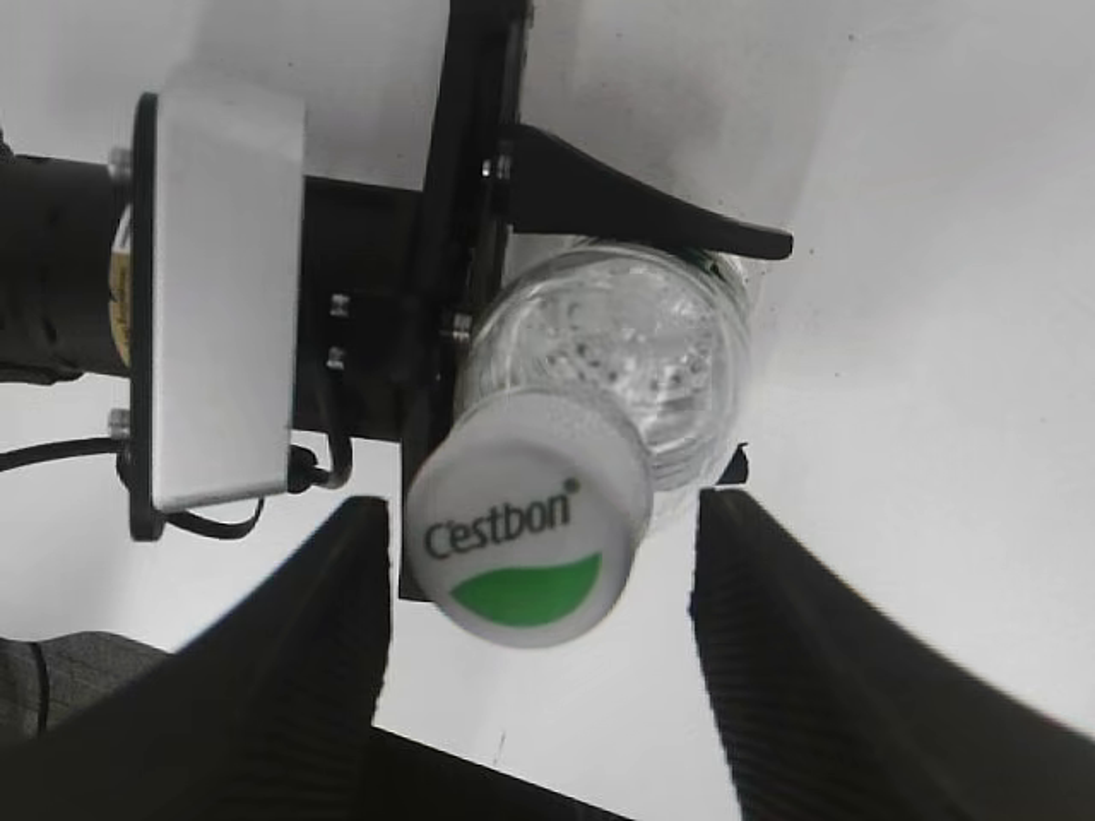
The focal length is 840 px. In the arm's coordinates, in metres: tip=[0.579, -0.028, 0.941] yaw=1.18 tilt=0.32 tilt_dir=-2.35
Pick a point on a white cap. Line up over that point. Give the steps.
White cap: pixel (529, 512)
Where the gripper would land: (543, 554)
Error right in the image ≈ 0.001 m
Error up in the image ≈ 0.011 m
Image right, in the arm's axes = (cos(yaw), sin(yaw)) = (cos(1.18), sin(1.18)) = (0.381, 0.925)
Image up, in the arm's axes = (-sin(yaw), cos(yaw)) = (-0.925, 0.381)
Move = error right × image right + error up × image up = 0.001 × (0.381, 0.925) + 0.011 × (-0.925, 0.381) = (-0.010, 0.005) m
Goal = tip + move = (0.579, -0.028) + (-0.010, 0.005) = (0.569, -0.023) m
Distance to move = √((-0.010)² + 0.005²) = 0.011 m
Already lined up (within 0.02 m)? 0.011 < 0.02, so yes
